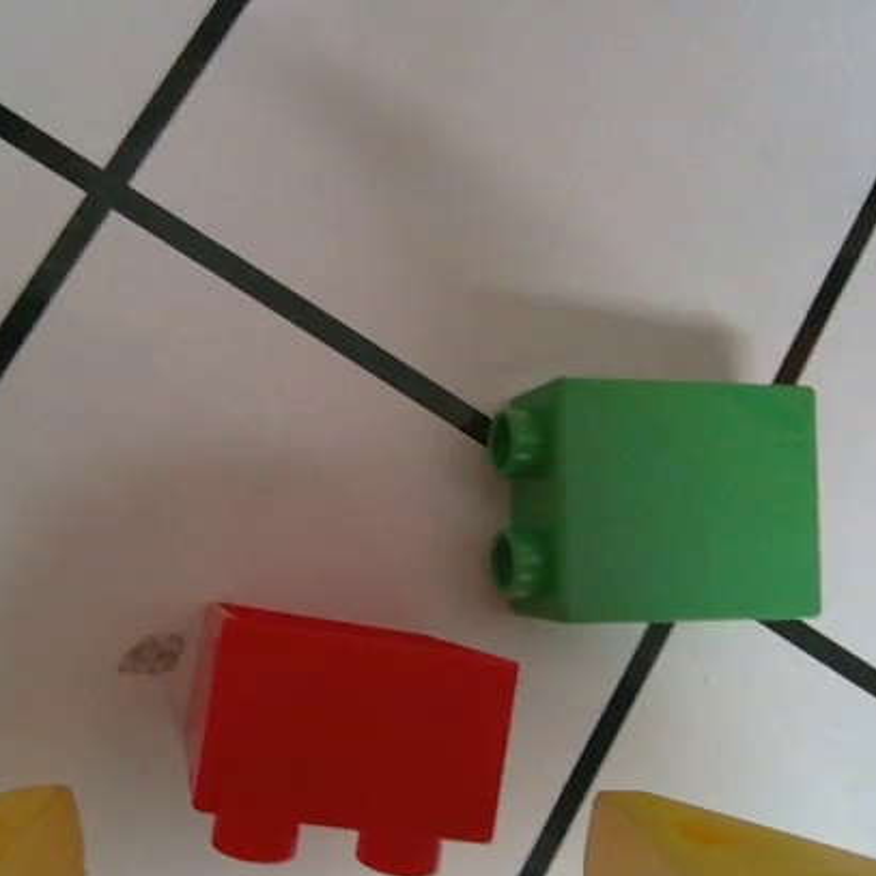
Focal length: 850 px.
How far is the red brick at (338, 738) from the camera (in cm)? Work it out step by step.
Physical size ≈ 2.0 cm
Opposite edges: (325, 828), (356, 626)
Size in the image = √((356 − 325)² + (828 − 626)²) = 204 px
Distance from the camera = focal length × physical size ÷ size in the image = 850 × 2.0 ÷ 204 = 8.3 cm
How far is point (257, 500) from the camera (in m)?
0.116
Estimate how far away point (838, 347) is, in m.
0.134
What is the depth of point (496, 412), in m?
0.123
